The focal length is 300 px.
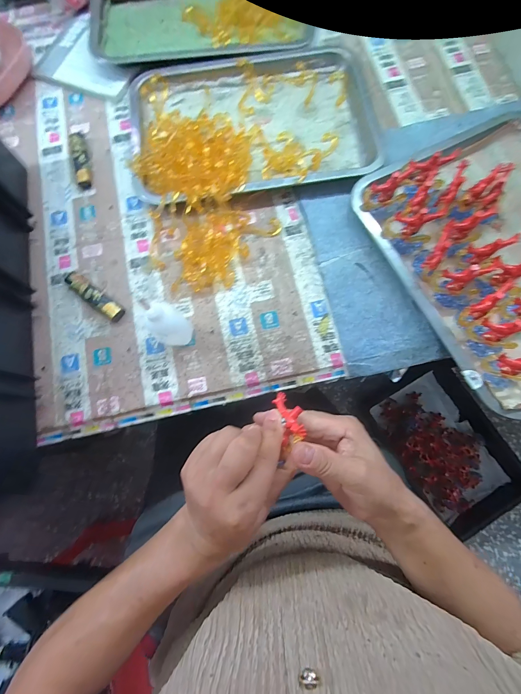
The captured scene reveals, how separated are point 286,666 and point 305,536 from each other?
0.145m

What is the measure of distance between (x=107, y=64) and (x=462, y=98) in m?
0.490

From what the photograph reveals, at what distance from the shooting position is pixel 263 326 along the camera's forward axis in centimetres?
34.7

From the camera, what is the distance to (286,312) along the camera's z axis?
13.77 inches

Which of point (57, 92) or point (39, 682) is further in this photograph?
point (57, 92)

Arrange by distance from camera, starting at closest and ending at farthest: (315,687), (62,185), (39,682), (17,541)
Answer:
(315,687), (39,682), (62,185), (17,541)

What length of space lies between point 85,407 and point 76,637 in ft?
0.648

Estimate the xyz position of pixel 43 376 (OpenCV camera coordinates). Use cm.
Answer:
(-23.8, 3.3, 33.4)

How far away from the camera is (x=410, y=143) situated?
387mm

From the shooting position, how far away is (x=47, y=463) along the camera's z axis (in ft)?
3.167

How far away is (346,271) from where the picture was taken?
0.357 metres

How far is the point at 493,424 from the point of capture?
963mm

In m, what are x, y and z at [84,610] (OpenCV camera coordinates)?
(-0.155, 0.233, 0.269)

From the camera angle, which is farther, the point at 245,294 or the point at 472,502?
the point at 472,502

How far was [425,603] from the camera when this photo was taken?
0.832 ft

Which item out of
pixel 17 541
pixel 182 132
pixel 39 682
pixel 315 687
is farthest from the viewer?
pixel 17 541

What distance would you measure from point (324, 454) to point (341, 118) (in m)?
0.430

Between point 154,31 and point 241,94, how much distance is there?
17.2 cm

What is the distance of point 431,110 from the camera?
41.0 centimetres

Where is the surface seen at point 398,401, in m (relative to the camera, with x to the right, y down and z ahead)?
(0.441, 0.173, 0.976)

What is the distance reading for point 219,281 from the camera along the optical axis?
356 mm

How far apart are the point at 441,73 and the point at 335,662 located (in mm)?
665

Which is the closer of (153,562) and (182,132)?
(153,562)
